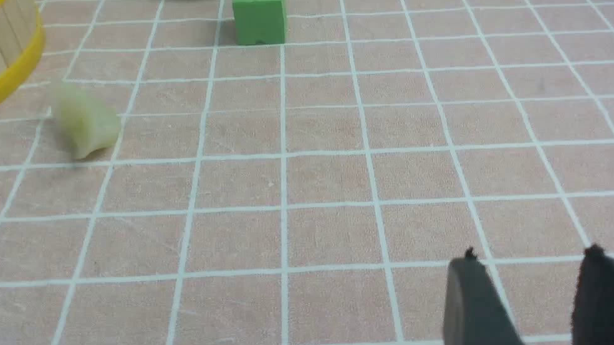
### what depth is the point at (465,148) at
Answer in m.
0.334 m.

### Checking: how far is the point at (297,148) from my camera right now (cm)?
33.6 cm.

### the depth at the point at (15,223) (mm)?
298 mm.

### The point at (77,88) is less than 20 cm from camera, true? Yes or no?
No.

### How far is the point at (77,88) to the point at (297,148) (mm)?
143 mm.

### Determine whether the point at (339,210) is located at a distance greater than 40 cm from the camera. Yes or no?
No.

